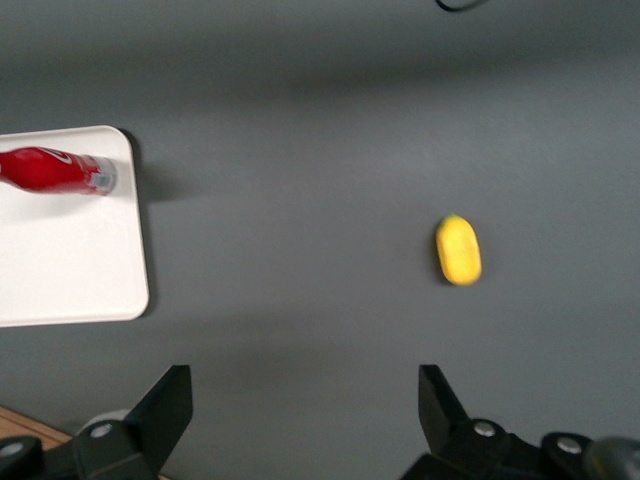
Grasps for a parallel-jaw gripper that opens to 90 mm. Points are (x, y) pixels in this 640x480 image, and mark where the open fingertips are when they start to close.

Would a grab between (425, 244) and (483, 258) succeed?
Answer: Yes

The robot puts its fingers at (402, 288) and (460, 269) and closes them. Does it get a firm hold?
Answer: No

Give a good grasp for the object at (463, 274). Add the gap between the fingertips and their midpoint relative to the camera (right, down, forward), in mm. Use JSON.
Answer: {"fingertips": [[428, 255], [480, 243]], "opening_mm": 67, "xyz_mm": [167, 11, 495]}

